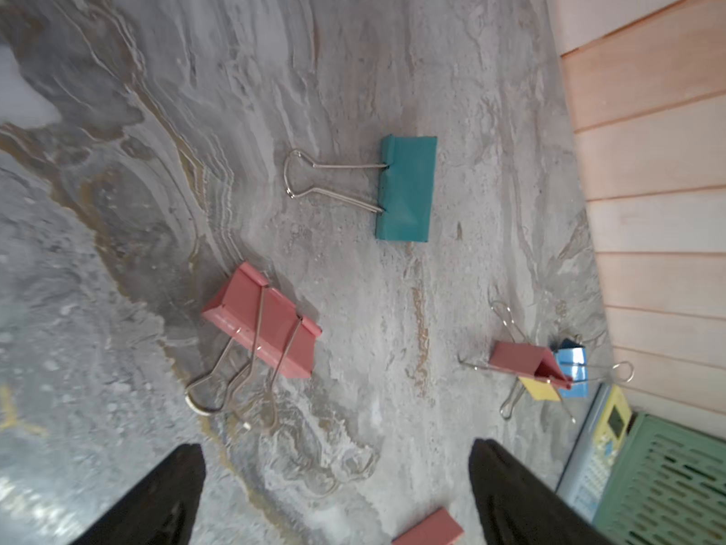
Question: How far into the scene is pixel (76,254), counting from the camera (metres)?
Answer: 0.099 metres

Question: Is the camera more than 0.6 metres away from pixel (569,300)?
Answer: no

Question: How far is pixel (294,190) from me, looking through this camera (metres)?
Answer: 0.142 metres

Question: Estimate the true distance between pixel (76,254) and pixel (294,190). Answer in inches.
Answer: 3.4 inches

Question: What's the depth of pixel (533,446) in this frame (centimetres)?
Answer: 29.8 centimetres

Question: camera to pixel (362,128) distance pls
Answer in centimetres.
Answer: 16.0 centimetres

